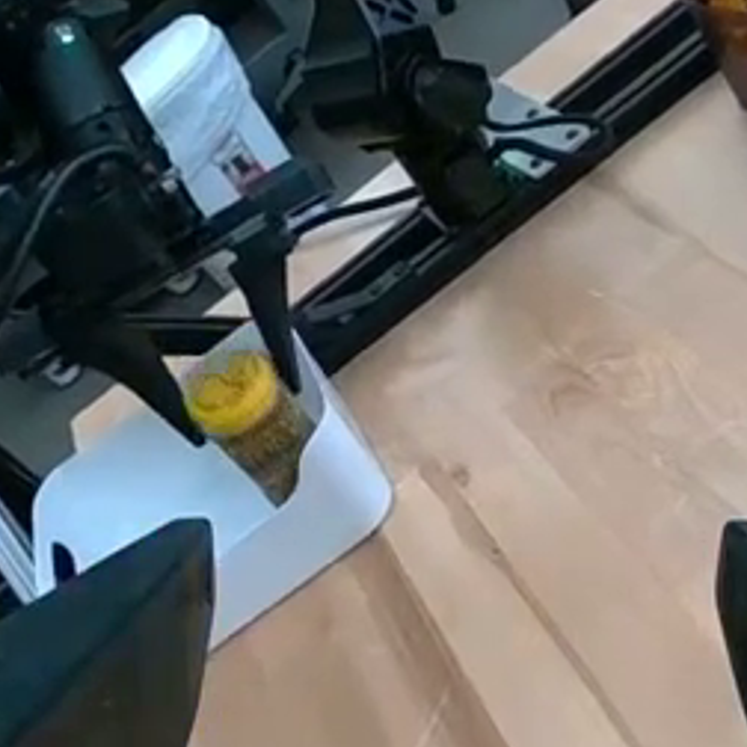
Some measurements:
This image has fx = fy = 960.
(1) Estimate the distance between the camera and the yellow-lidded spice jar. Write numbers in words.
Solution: forty-seven centimetres
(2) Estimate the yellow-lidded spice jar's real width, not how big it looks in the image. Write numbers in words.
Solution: four centimetres
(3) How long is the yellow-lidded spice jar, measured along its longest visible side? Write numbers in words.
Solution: seven centimetres
